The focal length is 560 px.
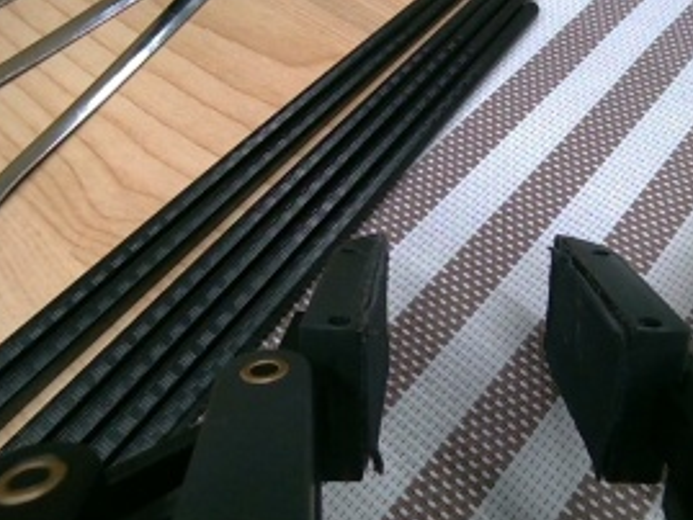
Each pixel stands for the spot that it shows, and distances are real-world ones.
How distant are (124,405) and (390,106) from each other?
88 mm

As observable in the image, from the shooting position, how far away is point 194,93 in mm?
154

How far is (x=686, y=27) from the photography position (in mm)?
148

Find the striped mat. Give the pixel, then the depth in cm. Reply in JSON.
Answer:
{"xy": [550, 199], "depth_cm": 12.3}

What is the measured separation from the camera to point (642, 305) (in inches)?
2.65

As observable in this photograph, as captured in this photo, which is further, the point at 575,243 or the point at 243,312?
the point at 243,312

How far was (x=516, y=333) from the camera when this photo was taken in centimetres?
10.8

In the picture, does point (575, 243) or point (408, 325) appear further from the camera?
point (408, 325)

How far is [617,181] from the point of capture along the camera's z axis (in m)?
0.124

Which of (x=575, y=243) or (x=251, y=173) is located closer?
(x=575, y=243)

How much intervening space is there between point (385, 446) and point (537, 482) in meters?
0.027

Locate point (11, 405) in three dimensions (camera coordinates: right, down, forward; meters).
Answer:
(-0.062, 0.027, 0.113)

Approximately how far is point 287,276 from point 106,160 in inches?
2.33

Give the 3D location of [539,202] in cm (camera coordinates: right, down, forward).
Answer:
(4.4, -1.3, 12.3)

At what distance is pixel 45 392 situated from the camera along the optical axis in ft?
0.379

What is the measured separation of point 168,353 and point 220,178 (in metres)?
0.043

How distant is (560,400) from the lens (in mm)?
100

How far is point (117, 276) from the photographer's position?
12.4 cm
